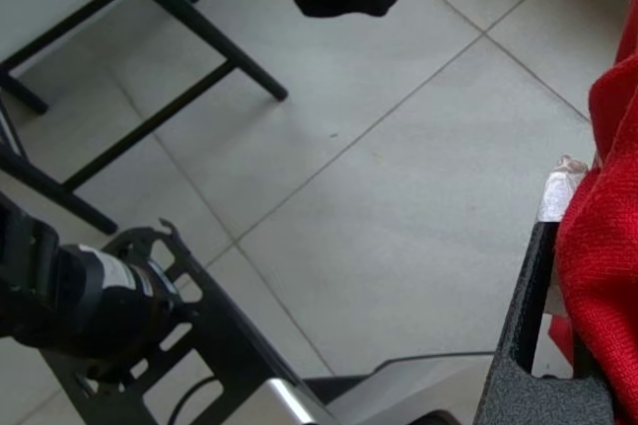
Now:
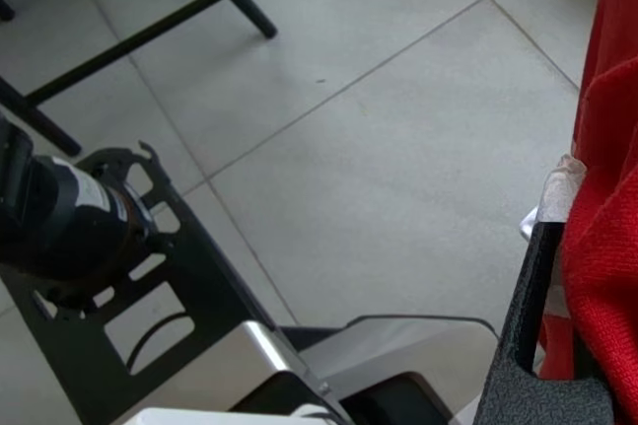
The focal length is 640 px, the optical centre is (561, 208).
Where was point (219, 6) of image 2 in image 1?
[231, 76]
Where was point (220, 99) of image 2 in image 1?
[241, 164]
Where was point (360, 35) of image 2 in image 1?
[366, 86]
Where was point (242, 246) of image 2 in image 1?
[273, 302]
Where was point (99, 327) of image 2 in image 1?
[138, 398]
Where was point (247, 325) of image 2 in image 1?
[271, 383]
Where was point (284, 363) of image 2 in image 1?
[309, 415]
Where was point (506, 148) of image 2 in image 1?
[515, 180]
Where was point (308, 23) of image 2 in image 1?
[316, 81]
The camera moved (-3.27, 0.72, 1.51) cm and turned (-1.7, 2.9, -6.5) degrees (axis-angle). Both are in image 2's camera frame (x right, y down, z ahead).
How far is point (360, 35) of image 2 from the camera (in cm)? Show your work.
Match in image 1: (366, 86)
Lens distortion: small
Without the rotation = (366, 86) rotated by (1.7, -2.9, 6.5) degrees = (345, 40)
Disparity in x = 345 − 360 = -15 px
Pixels from centre = 345 − 561 = -216 px
Depth = (focal length × move right − pixels from centre × move ahead) ÷ disparity = (640 × (-3.27) − (-216) × 1.51) ÷ (-15) = (-2092.8 − (-326.16)) ÷ (-15) = -1766.64 ÷ (-15) = 117.8 cm
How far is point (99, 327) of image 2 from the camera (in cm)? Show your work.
Match in image 1: (138, 398)
Lens distortion: too large to triangulate
Estimated depth ≈ 51.3 cm
